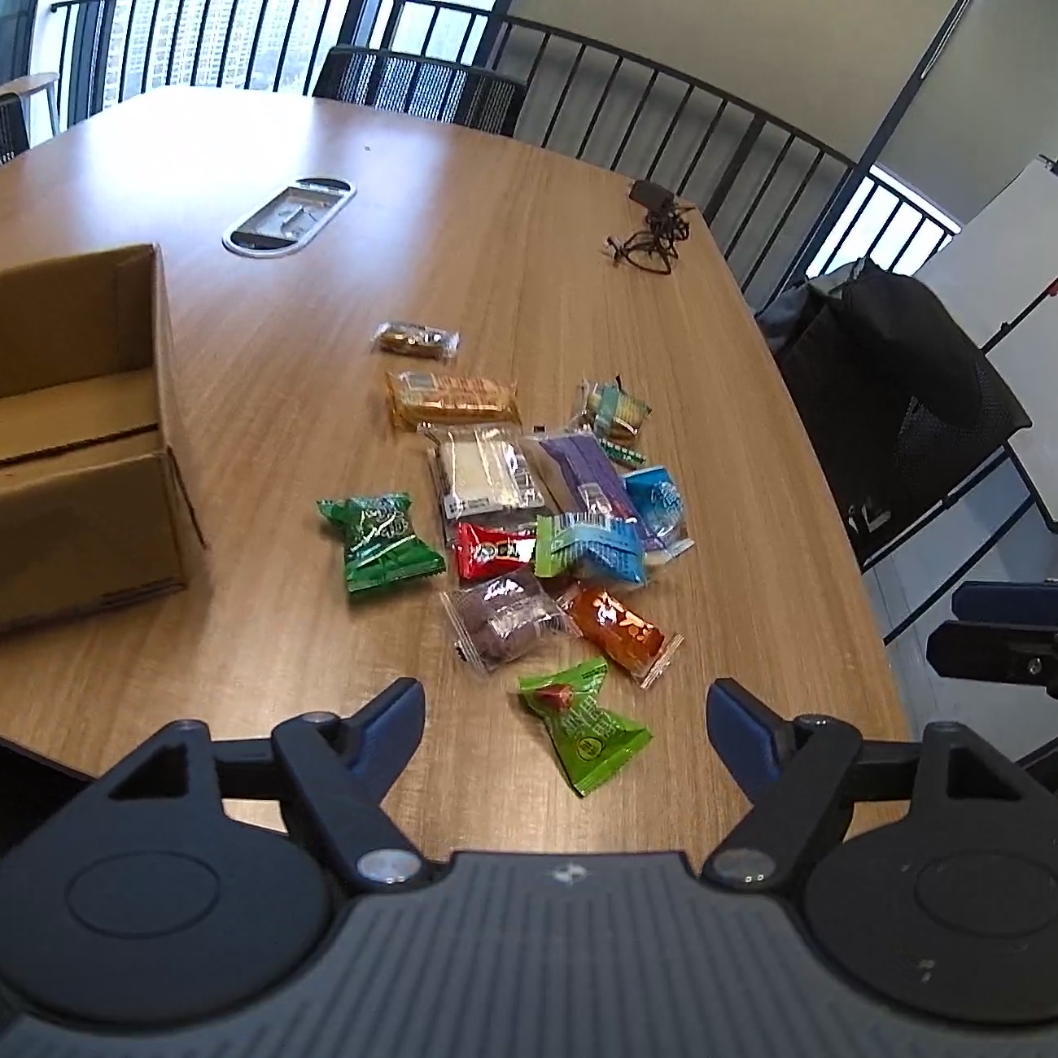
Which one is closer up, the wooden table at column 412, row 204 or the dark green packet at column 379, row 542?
dark green packet
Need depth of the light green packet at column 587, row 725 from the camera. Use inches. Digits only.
11.2
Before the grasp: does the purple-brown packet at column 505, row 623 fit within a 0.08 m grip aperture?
yes
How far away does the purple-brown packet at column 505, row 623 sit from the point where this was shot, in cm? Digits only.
30.5
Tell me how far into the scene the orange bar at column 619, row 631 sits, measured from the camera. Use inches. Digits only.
13.1
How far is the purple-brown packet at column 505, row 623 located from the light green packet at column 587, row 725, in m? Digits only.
0.066
